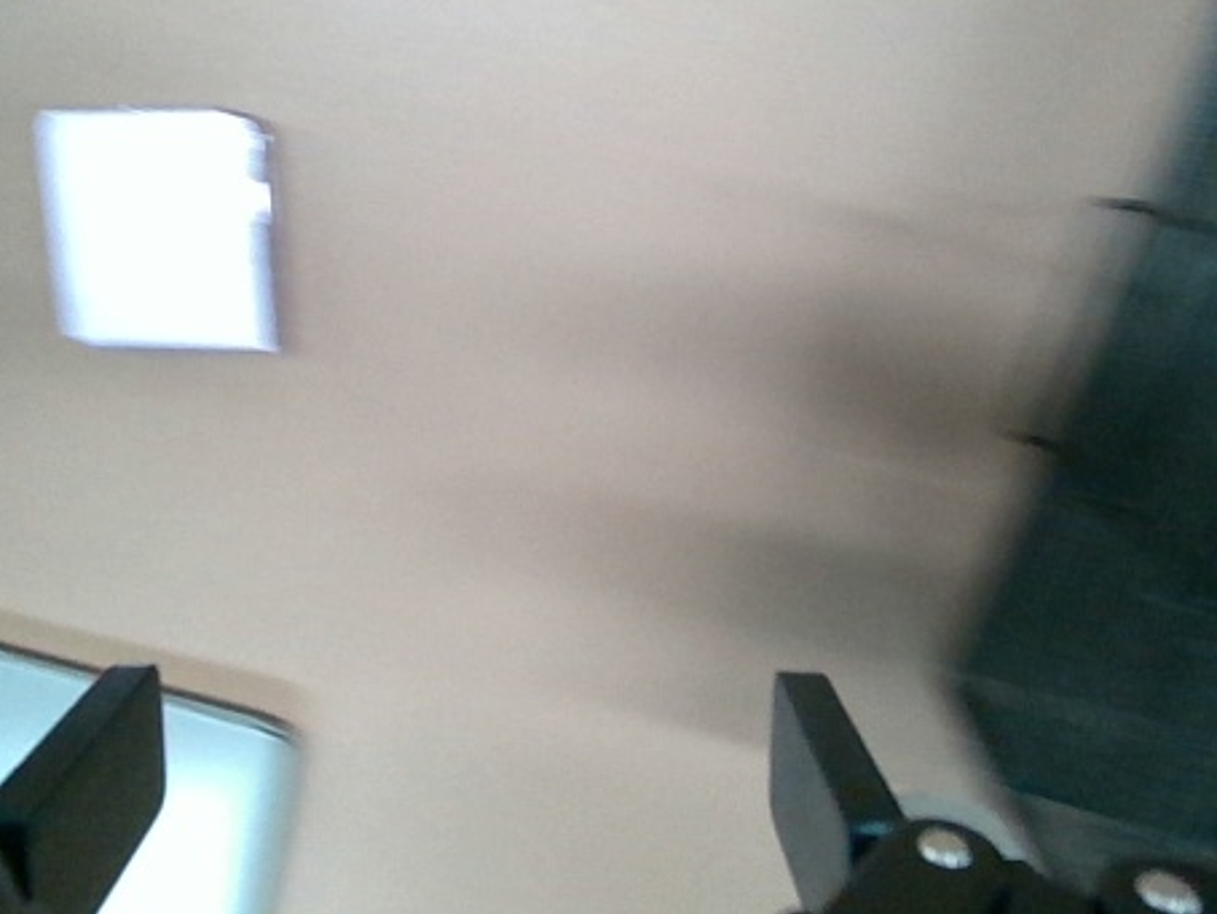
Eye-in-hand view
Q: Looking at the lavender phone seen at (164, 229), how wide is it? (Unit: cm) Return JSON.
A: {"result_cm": 8.8}
